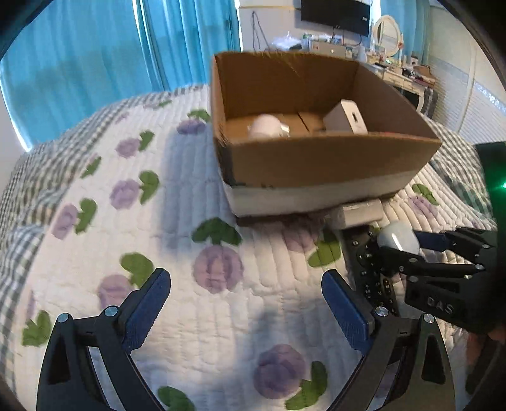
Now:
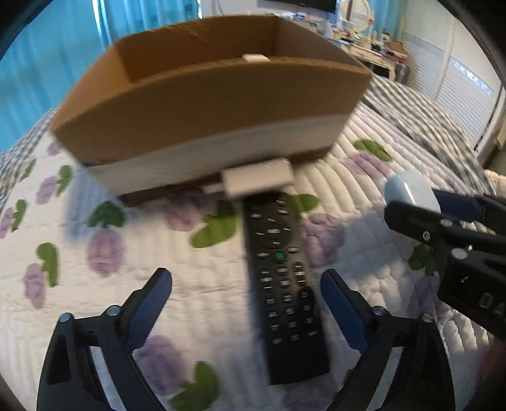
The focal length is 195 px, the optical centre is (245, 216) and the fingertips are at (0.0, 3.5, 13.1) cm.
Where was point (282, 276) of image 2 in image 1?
[377, 288]
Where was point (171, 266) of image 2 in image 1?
[292, 283]
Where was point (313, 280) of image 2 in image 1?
[395, 292]
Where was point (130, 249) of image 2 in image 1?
[249, 267]
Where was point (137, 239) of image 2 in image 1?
[256, 257]
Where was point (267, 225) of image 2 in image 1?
[365, 250]
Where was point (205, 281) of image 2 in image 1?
[319, 295]
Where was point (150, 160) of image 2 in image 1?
[293, 192]
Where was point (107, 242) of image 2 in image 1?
[220, 258]
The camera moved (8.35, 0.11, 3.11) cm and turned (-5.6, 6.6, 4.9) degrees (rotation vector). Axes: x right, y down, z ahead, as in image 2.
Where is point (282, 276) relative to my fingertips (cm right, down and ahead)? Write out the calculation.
Same point in image 1: (377, 288)
Lens distortion: too large to triangulate
Depth by eye ≈ 12.8 cm
Right of the camera ≈ 2.6 cm
Down from the camera ≈ 4.1 cm
From the fingertips = (right, down, depth) − fingertips = (2.6, 4.1, 12.8) − (0.0, 3.5, 13.1) = (2.6, 0.6, -0.3) cm
Between the fingers? maybe
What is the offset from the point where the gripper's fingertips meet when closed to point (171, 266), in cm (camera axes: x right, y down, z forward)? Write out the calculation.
Same point in image 1: (292, 283)
Lens distortion: too large to triangulate
Depth by eye ≈ 13.9 cm
Right of the camera ≈ -5.7 cm
Down from the camera ≈ 3.9 cm
From the fingertips = (right, down, depth) − fingertips = (-5.7, 3.9, 13.9) − (0.0, 3.5, 13.1) = (-5.7, 0.4, 0.8) cm
Between the fingers? no
